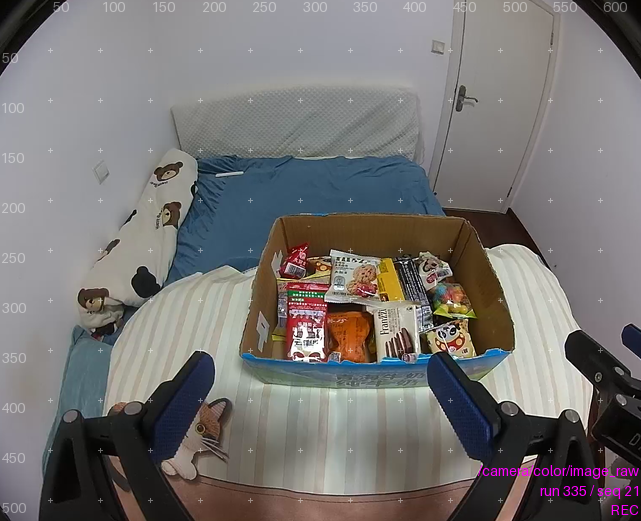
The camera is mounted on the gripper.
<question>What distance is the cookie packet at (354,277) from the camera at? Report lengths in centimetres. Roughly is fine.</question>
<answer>36 centimeters</answer>
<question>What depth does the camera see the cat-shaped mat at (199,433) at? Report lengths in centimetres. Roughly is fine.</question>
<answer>26 centimeters</answer>
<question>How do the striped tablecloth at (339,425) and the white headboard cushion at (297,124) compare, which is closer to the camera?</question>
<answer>the striped tablecloth</answer>
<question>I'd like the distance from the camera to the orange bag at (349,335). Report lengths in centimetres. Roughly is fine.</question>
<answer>33 centimeters</answer>
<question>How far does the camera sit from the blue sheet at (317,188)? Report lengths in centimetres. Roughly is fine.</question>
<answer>122 centimeters</answer>
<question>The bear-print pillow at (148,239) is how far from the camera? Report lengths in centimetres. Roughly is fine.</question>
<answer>90 centimeters</answer>
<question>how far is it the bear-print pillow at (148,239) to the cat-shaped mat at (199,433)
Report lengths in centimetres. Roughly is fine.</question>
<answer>89 centimeters</answer>
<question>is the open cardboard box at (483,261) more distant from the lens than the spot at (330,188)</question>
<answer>nope</answer>
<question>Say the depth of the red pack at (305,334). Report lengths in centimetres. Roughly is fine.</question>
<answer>33 centimeters</answer>
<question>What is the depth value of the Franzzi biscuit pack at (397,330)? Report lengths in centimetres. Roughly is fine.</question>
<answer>32 centimeters</answer>
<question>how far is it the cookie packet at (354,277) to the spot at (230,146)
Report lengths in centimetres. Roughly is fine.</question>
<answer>139 centimeters</answer>
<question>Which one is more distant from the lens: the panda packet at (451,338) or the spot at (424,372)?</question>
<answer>the panda packet at (451,338)</answer>
